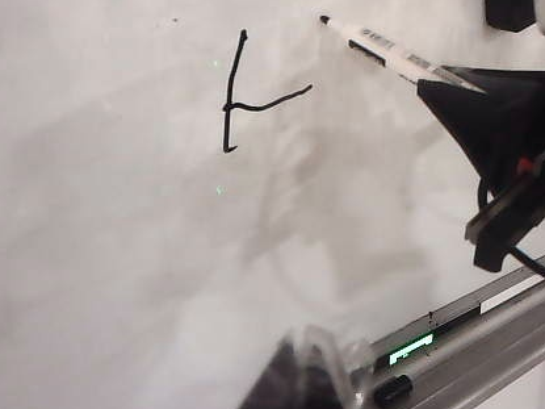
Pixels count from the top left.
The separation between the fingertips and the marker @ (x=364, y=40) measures 10.7 inches.
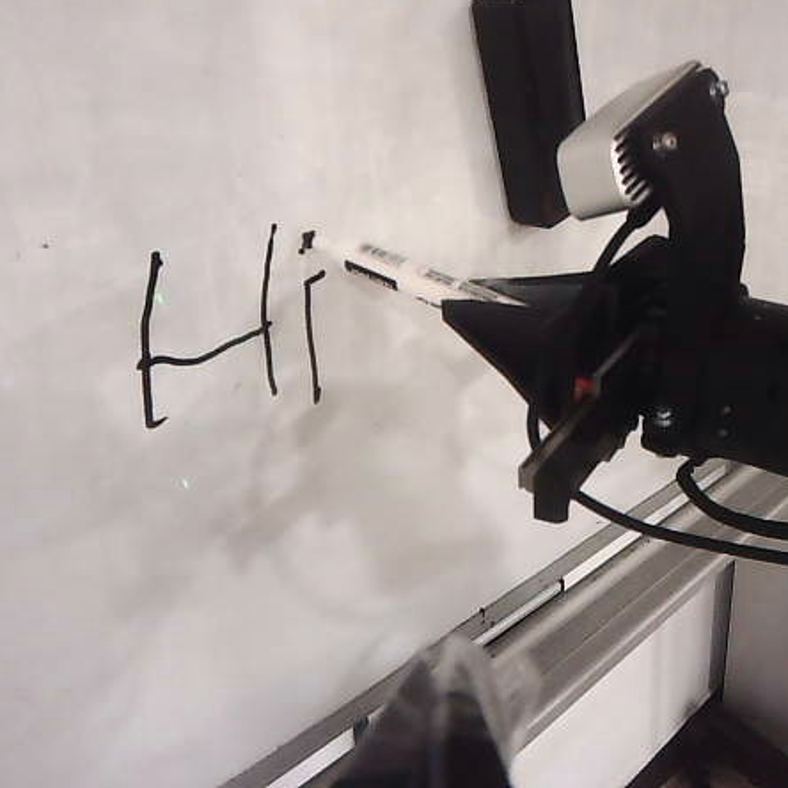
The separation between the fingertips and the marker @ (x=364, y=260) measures 11.1 inches.
